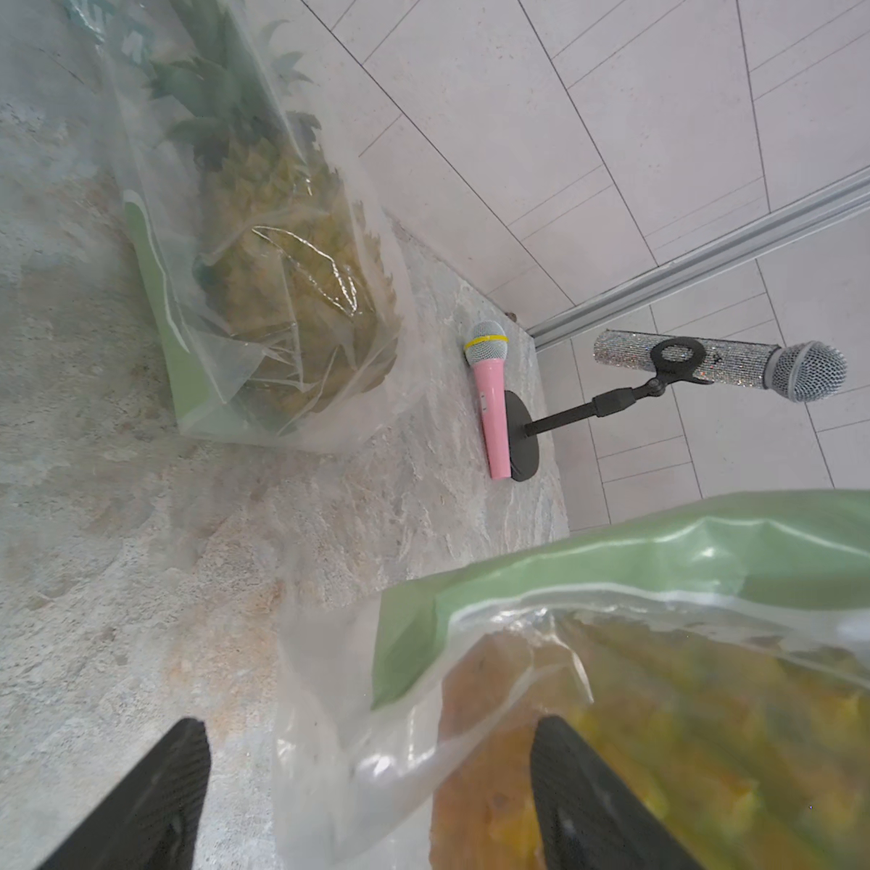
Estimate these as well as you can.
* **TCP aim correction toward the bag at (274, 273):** left 0.048 metres, up 0.055 metres
